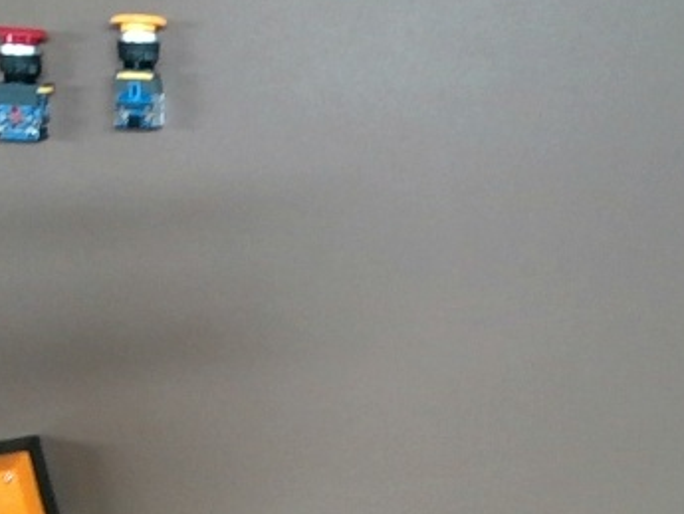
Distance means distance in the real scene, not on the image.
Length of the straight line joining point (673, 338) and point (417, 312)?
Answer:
0.209 m
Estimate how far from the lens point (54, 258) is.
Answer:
0.569 m
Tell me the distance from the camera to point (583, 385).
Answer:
0.630 m
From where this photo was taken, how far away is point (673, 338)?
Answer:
0.629 m
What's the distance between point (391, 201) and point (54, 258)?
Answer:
0.259 m
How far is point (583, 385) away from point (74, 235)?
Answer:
0.419 m
